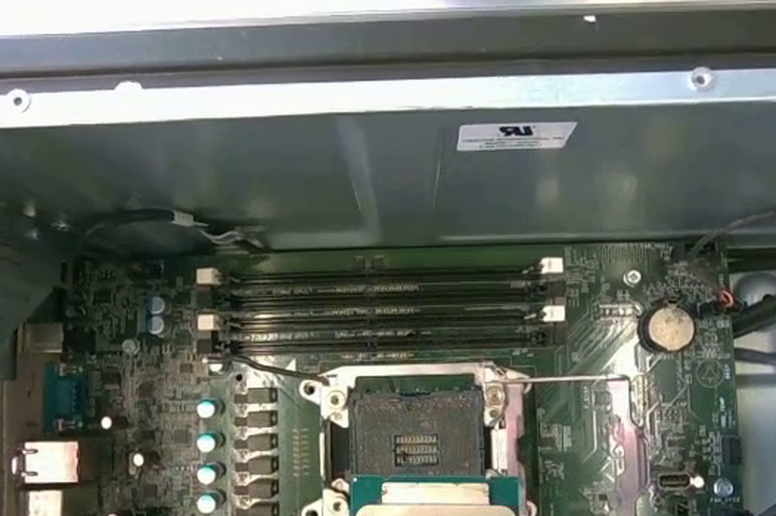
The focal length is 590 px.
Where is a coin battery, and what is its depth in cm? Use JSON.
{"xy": [664, 326], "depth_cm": 25.6}
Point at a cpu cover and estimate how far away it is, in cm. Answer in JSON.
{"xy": [512, 429], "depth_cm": 25.0}
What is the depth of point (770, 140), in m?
0.159
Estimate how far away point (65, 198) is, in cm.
19.0
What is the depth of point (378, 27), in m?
0.116
